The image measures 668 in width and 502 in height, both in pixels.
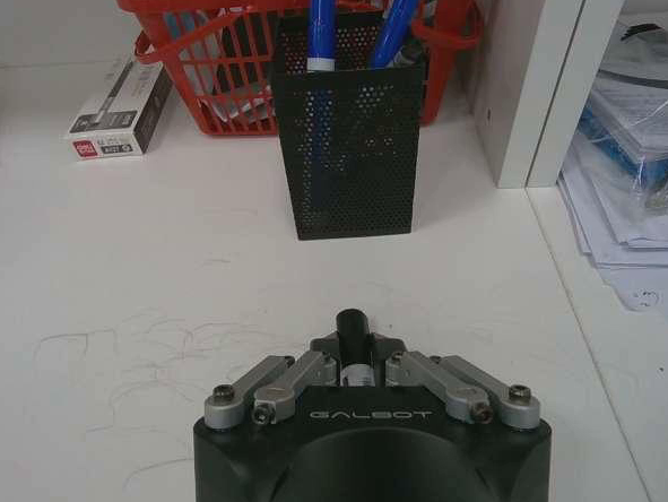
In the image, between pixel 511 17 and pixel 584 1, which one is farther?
pixel 511 17

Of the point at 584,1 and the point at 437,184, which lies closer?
the point at 584,1

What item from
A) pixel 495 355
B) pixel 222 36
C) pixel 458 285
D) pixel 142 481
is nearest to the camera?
pixel 142 481

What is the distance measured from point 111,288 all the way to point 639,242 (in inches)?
12.19

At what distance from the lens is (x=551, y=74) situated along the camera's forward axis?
0.789 ft

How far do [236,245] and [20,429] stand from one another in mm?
146

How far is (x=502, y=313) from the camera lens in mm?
237

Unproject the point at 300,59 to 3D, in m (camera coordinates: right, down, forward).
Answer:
(-0.020, -0.113, 0.258)

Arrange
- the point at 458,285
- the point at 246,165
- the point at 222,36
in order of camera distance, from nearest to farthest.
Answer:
the point at 458,285 → the point at 222,36 → the point at 246,165

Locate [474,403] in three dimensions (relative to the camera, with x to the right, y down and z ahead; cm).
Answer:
(3.9, 4.3, 12.4)

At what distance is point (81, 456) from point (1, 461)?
3.8cm

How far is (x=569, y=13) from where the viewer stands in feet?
0.712

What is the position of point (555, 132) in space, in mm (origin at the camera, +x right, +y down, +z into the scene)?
(135, -72, 268)

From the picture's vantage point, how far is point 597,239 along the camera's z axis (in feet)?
0.848

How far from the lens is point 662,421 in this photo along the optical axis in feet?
0.642

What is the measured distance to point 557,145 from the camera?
27.5 centimetres

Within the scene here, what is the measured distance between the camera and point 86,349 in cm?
24.1

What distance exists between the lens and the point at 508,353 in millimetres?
222

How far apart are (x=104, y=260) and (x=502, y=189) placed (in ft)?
0.881

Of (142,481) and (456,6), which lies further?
(456,6)

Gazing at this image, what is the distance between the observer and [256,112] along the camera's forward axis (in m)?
0.342

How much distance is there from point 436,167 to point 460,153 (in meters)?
0.025

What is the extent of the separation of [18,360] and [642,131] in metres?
0.387
